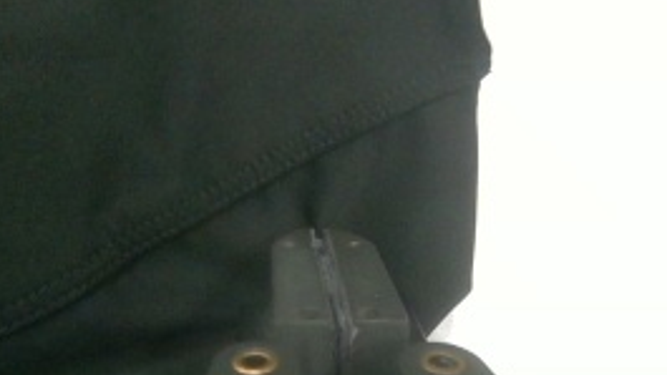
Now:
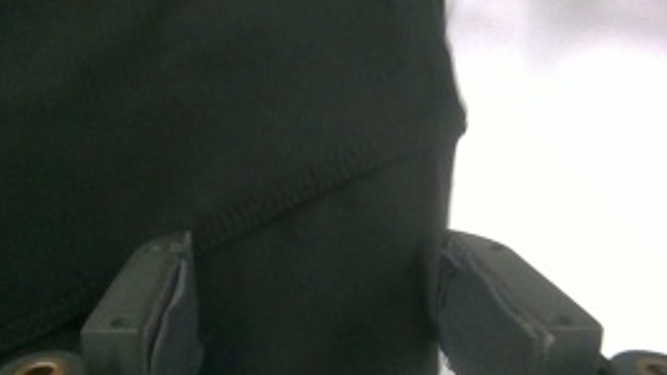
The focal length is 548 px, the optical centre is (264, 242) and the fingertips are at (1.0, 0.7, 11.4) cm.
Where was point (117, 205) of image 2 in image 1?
[135, 157]
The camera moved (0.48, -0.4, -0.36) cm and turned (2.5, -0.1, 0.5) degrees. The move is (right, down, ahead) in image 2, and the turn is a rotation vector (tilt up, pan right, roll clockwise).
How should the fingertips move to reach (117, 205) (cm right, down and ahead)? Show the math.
In image 1: (135, 157)
Lens distortion: small
With the camera's turn undone = (135, 157) rotated by (-2.5, 0.1, -0.5) degrees = (136, 182)
Disparity in y = 182 − 205 = -23 px
Pixels from centre = 182 − 242 = -60 px
Depth = (focal length × move down − pixels from centre × move ahead) ÷ disparity = (548 × (-0.4) − (-60) × (-0.36)) ÷ (-23) = (-219.2 − 21.6) ÷ (-23) = -240.8 ÷ (-23) = 10.5 cm
Right of the camera = (x − centre x) × depth ÷ focal length = (117 − 264) × 10.5 ÷ 548 = -2.8 cm
Down from the camera = (y − centre y) × depth ÷ focal length = (205 − 242) × 10.5 ÷ 548 = -0.7 cm
From the fingertips = (right, down, depth) − fingertips = (-2.8, -0.7, 10.5) − (1.0, 0.7, 11.4) = (-3.8, -1.4, -0.9) cm
Between the fingers? maybe
